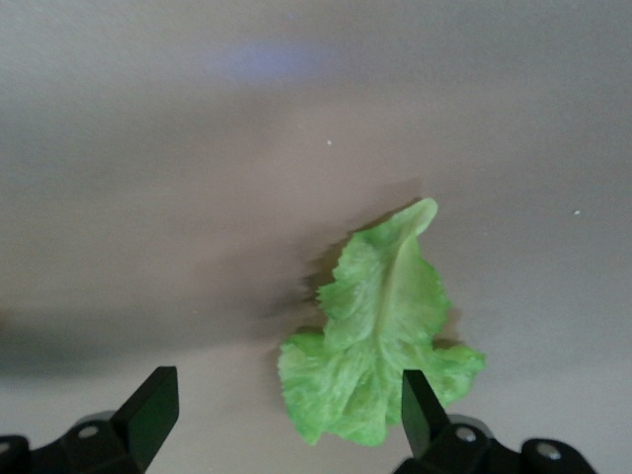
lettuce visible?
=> Yep.
